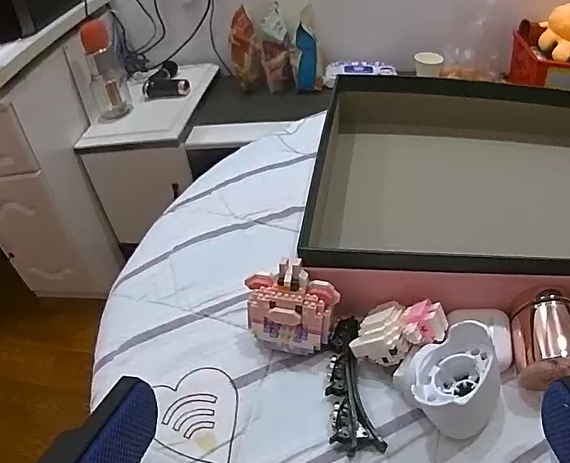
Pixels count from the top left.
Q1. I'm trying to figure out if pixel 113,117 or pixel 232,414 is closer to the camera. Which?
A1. pixel 232,414

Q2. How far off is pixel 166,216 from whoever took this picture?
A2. about 406 mm

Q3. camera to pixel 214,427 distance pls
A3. about 255 mm

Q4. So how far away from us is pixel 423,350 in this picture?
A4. about 246 mm

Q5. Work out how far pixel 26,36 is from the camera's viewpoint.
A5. about 933 mm

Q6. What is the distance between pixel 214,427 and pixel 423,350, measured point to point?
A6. about 130 mm

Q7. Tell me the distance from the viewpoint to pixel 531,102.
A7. about 404 mm

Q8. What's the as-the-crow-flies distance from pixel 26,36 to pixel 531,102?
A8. about 1080 mm

